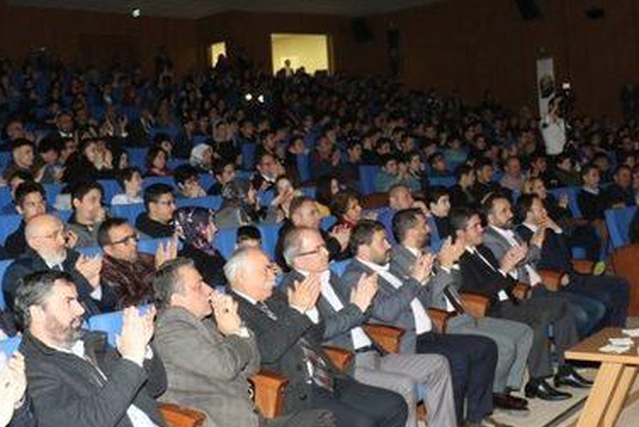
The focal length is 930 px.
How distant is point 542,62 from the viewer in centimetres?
1704

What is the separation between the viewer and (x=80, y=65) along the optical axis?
17.0 m

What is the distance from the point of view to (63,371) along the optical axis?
266 cm

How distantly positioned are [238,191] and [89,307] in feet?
9.58

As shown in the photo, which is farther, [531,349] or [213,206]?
[213,206]

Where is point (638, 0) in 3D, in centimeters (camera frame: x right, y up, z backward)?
(541, 361, -1562)

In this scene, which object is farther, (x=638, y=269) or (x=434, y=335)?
(x=638, y=269)

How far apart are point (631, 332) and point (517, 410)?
25.8 inches

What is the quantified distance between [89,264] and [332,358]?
1033mm

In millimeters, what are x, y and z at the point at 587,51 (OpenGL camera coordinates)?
(4828, 2912, -16632)

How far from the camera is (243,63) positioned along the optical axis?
15.5 metres

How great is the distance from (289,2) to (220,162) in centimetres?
1073

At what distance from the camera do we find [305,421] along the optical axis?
3.20m

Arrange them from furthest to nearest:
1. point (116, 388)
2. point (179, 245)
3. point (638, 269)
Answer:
point (638, 269), point (179, 245), point (116, 388)

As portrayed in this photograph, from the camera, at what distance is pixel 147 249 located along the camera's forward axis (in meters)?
4.51

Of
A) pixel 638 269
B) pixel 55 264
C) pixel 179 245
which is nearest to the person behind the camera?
pixel 55 264

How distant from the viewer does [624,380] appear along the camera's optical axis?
4.05m

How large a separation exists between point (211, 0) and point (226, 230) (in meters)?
12.3

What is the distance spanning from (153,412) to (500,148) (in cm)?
869

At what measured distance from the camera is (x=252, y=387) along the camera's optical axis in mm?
3266

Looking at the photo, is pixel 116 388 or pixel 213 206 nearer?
pixel 116 388

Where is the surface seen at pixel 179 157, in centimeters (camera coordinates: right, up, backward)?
(-137, 55, -913)

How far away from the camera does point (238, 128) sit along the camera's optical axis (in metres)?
10.7
